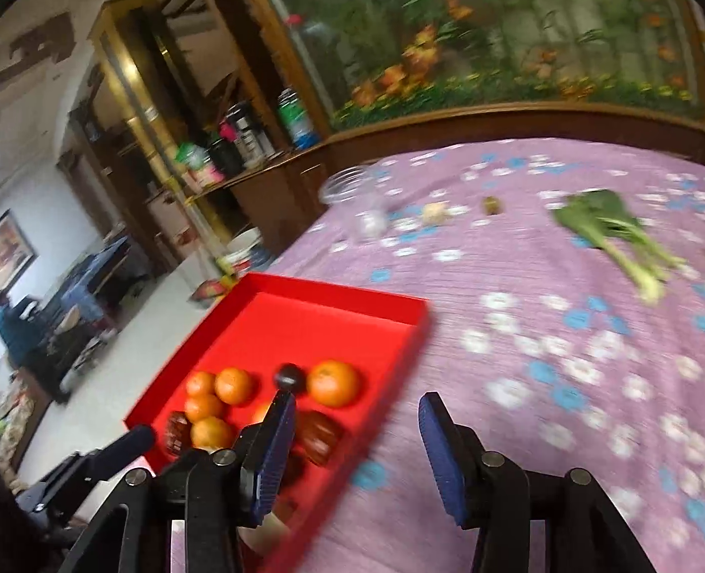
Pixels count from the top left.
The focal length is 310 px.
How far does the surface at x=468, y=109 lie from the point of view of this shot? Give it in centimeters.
99.9 centimetres

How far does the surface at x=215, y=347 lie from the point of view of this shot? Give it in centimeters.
32.6 centimetres

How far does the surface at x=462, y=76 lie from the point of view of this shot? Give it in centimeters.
98.4 centimetres

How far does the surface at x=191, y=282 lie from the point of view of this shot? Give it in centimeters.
267.8 centimetres

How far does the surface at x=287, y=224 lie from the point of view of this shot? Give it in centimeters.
162.2 centimetres

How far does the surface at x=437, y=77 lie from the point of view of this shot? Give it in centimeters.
102.0 centimetres

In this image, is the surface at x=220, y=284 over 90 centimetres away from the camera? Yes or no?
yes

